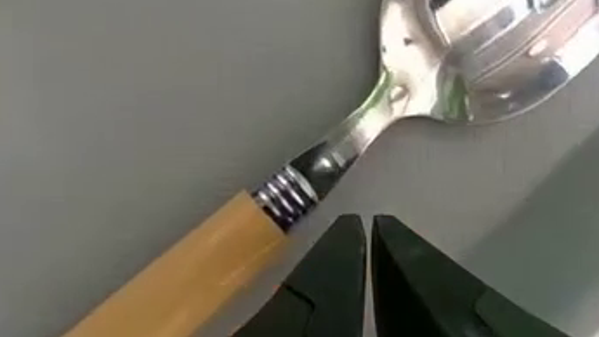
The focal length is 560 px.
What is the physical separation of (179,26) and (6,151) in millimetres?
42

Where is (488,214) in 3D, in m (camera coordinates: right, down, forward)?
(0.042, 0.010, 0.124)

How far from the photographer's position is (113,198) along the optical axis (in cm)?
11.5

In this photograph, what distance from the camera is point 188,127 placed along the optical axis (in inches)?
4.55

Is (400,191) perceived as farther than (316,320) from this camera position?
Yes

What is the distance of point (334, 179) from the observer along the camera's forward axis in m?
0.113

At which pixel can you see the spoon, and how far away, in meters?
[419,82], 0.114 meters

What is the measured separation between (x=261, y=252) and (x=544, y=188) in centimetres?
6.6

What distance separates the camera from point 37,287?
0.374 ft

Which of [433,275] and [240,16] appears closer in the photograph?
[433,275]

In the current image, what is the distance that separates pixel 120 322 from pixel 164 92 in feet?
0.146

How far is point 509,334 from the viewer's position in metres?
0.062

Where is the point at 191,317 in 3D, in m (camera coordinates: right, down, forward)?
(-0.020, 0.028, 0.107)

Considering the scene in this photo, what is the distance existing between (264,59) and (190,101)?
17 millimetres

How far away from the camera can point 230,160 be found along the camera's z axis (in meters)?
0.117

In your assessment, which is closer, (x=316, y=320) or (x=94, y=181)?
(x=316, y=320)

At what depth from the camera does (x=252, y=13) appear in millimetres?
116

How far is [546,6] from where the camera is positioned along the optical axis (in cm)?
11.1
